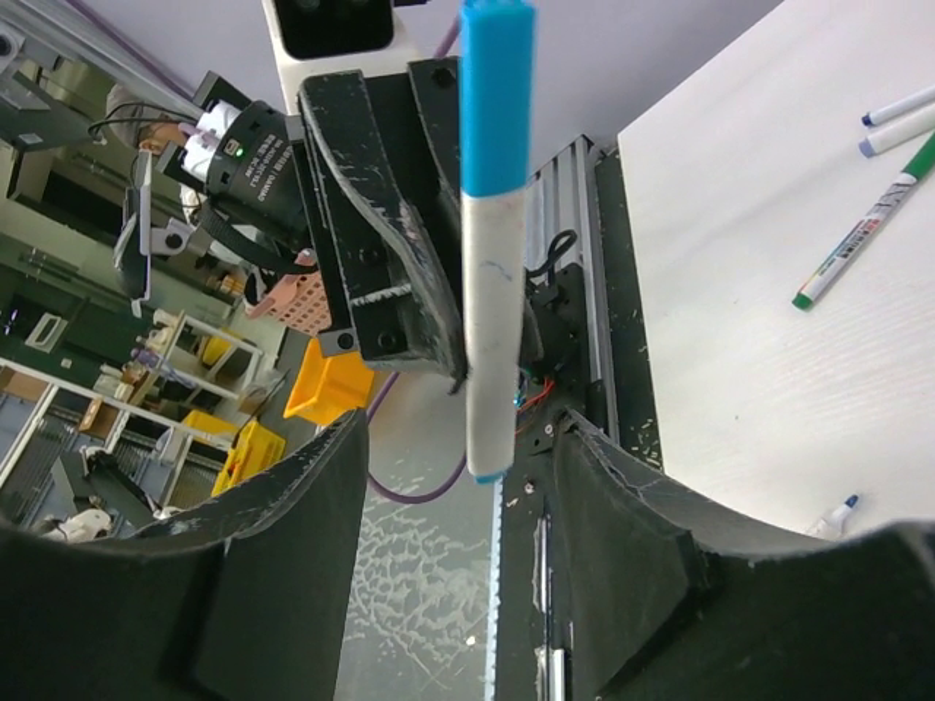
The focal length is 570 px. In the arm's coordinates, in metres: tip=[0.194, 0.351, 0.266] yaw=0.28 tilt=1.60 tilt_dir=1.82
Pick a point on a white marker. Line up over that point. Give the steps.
White marker: at (868, 120)
Going straight down, the gripper lands at: (849, 618)
Error right in the picture ≈ 0.142 m
Error up in the picture ≈ 0.289 m
Picture right, in the arm's axes = (cos(yaw), sin(yaw)) = (cos(0.28), sin(0.28)) = (0.961, 0.276)
Picture up, in the arm's axes = (-sin(yaw), cos(yaw)) = (-0.276, 0.961)
Move = error right × picture right + error up × picture up = 0.142 × (0.961, 0.276) + 0.289 × (-0.276, 0.961) = (0.057, 0.317) m
Goal = tip + move = (0.194, 0.351) + (0.057, 0.317) = (0.251, 0.668) m
Length of the move = √(0.057² + 0.317²) = 0.322 m
Lined up to begin with (within 0.02 m)? 0.322 ≥ 0.02, so no
